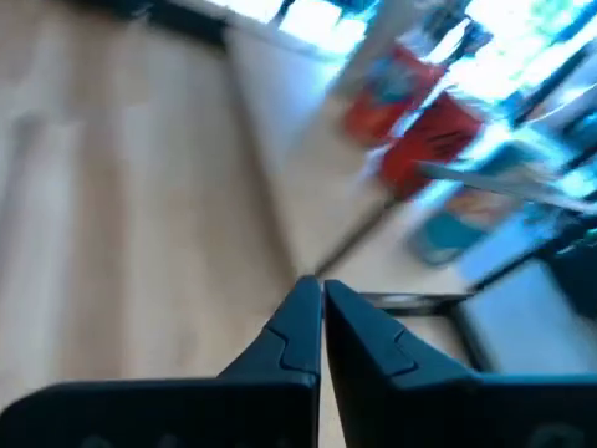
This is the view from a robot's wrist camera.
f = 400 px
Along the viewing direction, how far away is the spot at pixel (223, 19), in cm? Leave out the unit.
55.9
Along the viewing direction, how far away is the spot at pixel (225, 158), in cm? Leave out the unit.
41.9
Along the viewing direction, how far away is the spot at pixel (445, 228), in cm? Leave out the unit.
36.5
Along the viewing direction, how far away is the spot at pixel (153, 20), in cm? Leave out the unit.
51.6
